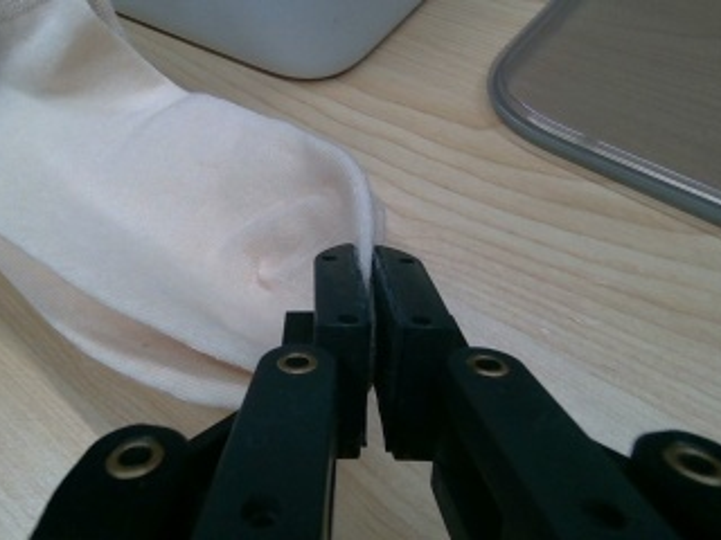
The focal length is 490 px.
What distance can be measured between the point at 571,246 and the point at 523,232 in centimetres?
1.5

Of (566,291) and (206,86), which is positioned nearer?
(566,291)

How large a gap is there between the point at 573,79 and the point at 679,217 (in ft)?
0.237

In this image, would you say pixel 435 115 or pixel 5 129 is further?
pixel 435 115

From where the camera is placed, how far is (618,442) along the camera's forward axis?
13.1 cm

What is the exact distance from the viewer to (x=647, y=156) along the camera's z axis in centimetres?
18.3

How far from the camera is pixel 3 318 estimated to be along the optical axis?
0.149 m

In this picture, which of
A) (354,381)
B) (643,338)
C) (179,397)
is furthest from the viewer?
(643,338)

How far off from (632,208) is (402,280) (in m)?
0.124

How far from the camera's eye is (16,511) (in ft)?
0.392

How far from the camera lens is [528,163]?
185 mm

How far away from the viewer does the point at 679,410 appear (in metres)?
0.136

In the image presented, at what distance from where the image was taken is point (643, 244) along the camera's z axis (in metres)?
0.165

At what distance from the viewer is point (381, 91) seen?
0.681 ft

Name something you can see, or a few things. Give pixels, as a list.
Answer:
- sock [366, 241]

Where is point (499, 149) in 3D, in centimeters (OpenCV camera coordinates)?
(5.2, -4.6, 18.9)

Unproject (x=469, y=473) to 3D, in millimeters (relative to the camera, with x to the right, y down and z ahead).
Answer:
(15, 28, 68)

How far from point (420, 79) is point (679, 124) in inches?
3.93
